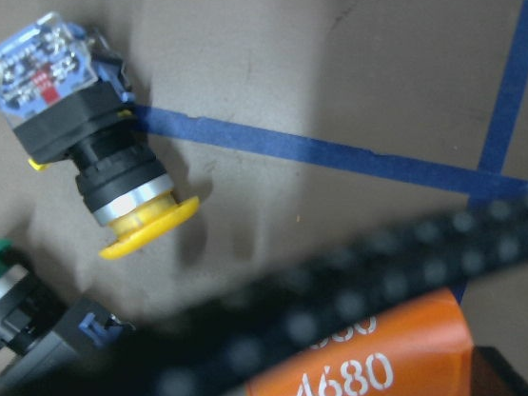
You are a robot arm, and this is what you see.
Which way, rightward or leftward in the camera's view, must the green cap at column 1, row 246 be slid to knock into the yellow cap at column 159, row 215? rightward
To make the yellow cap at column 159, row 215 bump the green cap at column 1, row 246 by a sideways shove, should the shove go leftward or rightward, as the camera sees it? leftward
